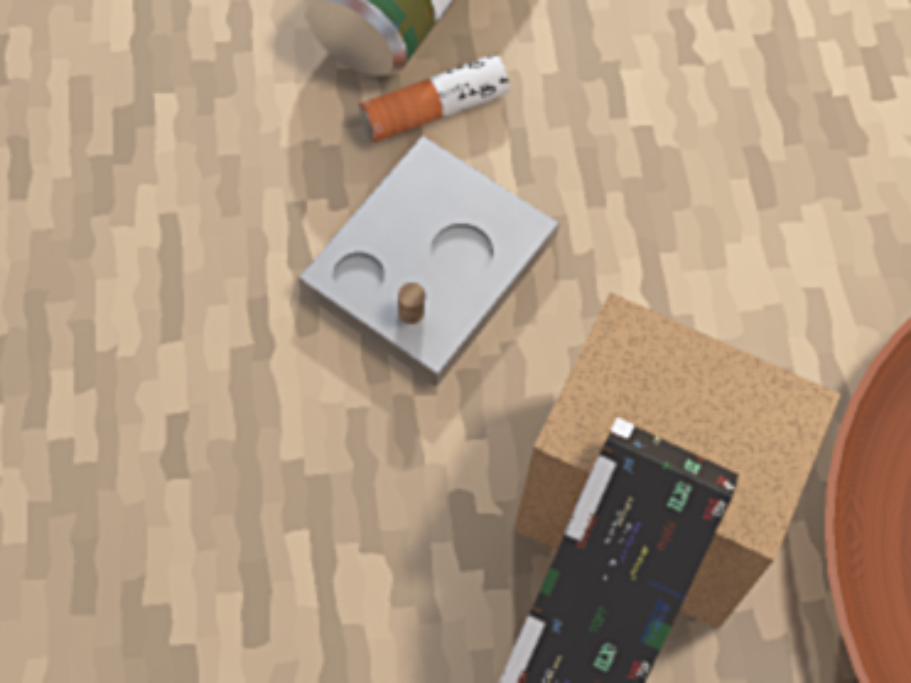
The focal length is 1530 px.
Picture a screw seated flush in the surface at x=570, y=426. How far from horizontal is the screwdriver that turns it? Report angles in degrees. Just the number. 90
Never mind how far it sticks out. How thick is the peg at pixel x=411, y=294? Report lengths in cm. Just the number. 1
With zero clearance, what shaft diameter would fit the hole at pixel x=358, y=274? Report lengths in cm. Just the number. 2
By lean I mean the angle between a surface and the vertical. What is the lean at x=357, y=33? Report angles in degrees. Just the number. 0
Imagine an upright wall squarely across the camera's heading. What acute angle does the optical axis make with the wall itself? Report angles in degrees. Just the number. 24
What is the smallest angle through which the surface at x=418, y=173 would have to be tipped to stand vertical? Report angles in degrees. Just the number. 90
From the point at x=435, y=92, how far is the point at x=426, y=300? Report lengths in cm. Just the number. 10
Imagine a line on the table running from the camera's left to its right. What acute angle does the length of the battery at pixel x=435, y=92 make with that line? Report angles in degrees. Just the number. 25
